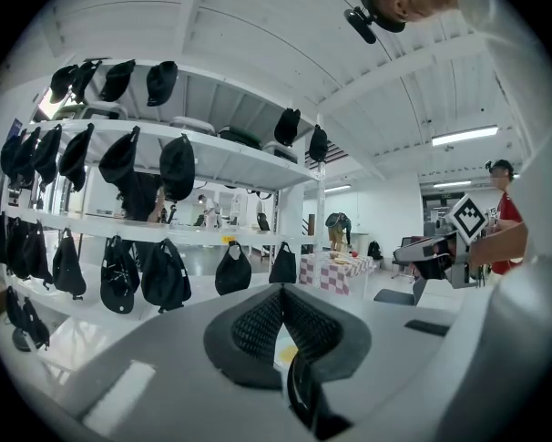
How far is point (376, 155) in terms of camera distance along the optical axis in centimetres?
269.3

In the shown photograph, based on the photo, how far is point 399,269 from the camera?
277.3 centimetres

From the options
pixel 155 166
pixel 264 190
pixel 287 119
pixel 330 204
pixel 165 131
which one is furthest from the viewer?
pixel 330 204

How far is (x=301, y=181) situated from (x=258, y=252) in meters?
3.243

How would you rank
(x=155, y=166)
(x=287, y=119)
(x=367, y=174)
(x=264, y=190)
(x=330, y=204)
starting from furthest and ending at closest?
(x=330, y=204), (x=367, y=174), (x=264, y=190), (x=155, y=166), (x=287, y=119)

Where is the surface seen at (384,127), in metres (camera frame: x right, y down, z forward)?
(1.953, -1.671, 1.748)

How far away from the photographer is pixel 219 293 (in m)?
0.524

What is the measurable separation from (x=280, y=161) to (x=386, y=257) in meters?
4.349

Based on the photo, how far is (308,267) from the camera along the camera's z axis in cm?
137.1

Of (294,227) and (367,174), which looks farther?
(367,174)

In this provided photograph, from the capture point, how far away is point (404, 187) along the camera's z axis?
2.965m

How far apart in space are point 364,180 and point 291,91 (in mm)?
3782

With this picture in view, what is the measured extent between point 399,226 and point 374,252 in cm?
105.3

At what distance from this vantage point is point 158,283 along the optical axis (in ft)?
1.229

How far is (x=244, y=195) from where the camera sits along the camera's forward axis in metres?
4.827

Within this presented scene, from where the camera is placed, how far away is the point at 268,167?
766 mm

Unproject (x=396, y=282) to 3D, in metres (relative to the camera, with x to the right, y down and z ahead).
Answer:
(2.607, 1.385, 2.269)

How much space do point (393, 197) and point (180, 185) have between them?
4.733m

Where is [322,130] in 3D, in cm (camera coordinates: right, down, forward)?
(32.8, -64.5, 84.1)

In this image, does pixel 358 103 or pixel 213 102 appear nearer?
pixel 213 102

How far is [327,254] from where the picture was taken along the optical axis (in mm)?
1601

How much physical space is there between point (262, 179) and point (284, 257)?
670 millimetres
